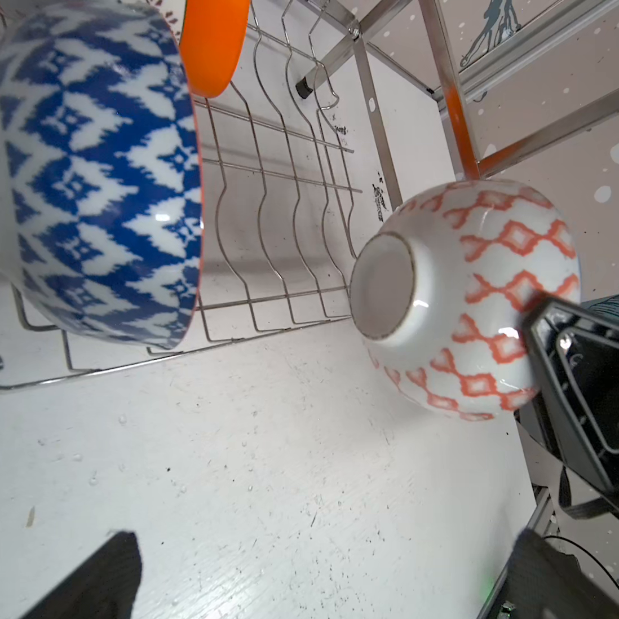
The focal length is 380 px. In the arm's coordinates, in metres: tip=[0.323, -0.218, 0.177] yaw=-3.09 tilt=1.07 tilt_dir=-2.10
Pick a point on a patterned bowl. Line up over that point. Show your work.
Patterned bowl: at (473, 250)
Spot straight below the gripper: (98, 515)
Gap right in the image ~ 0.061 m
Gap up in the image ~ 0.095 m
Image right, in the arm's axes = (cos(yaw), sin(yaw)) = (cos(-3.09), sin(-3.09)) = (-0.999, -0.052)
Image up, in the arm's axes = (-sin(yaw), cos(yaw)) = (0.052, -0.999)
Move = gap right * image right + gap up * image up = 0.061 * (-0.999, -0.052) + 0.095 * (0.052, -0.999) = (-0.056, -0.098) m
Target = tip + move = (0.323, -0.218) + (-0.056, -0.098) = (0.267, -0.316) m
Length of the move = sqrt((-0.056)**2 + (-0.098)**2) = 0.113 m
Lined up before moving (within 0.02 m)? 0.113 >= 0.02, so no
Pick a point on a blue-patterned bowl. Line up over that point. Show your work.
Blue-patterned bowl: at (89, 76)
Spot straight below the gripper: (98, 515)
Gap right in the image ~ -0.067 m
Gap up in the image ~ 0.107 m
Image right, in the arm's axes = (cos(yaw), sin(yaw)) = (cos(-3.09), sin(-3.09)) = (-0.999, -0.052)
Image up, in the arm's axes = (-sin(yaw), cos(yaw)) = (0.052, -0.999)
Move = gap right * image right + gap up * image up = -0.067 * (-0.999, -0.052) + 0.107 * (0.052, -0.999) = (0.072, -0.103) m
Target = tip + move = (0.323, -0.218) + (0.072, -0.103) = (0.395, -0.321) m
Length of the move = sqrt(0.072**2 + (-0.103)**2) = 0.126 m
Lined up before moving (within 0.02 m)? 0.126 >= 0.02, so no
